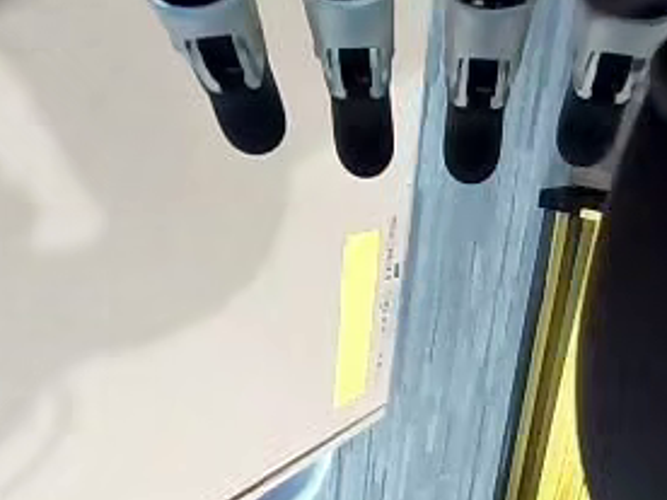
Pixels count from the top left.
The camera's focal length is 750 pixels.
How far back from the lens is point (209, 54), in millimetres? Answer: 133 millimetres
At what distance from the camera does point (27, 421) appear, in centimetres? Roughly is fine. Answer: 28 centimetres
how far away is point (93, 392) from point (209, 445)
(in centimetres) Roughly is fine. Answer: 8 centimetres
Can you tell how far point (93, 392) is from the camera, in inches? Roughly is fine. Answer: 12 inches
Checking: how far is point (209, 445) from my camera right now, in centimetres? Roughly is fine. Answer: 36 centimetres
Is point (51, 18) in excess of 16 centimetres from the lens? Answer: Yes
